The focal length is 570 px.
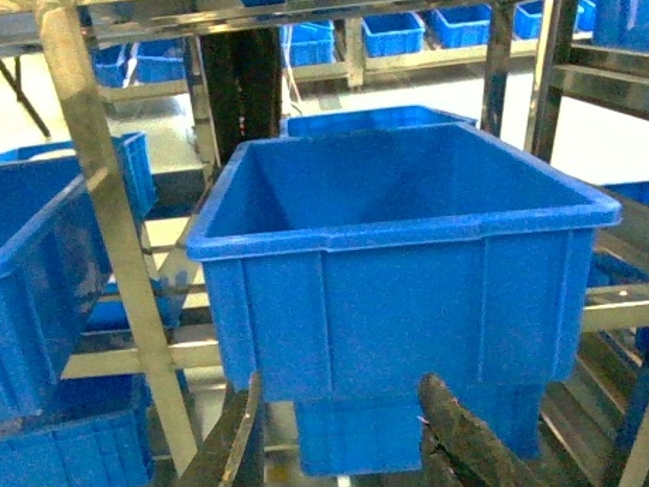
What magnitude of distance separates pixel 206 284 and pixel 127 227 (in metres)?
0.14

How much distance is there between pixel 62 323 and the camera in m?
0.62

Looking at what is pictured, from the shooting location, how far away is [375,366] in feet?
1.70

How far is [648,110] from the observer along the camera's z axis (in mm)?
939

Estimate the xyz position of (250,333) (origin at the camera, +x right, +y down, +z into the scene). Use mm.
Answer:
(-65, 80, 494)

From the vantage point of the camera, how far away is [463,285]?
1.602 feet

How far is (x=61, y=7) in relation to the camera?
1.564 feet

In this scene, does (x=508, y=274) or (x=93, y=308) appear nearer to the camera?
(x=508, y=274)

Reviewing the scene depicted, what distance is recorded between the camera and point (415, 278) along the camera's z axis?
0.48 m

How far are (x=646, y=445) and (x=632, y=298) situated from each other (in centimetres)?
27.9

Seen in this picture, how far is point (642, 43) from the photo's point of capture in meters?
1.13

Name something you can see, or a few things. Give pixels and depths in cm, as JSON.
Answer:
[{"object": "steel shelf", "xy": [107, 236], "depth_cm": 57.4}]

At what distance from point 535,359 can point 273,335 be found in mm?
239

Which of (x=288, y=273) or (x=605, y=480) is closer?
(x=288, y=273)

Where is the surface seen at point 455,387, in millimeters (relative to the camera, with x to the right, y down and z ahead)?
(121, 136, 533)

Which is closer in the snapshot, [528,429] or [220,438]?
[220,438]

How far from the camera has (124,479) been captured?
0.95 metres

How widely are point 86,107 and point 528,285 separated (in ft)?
1.38
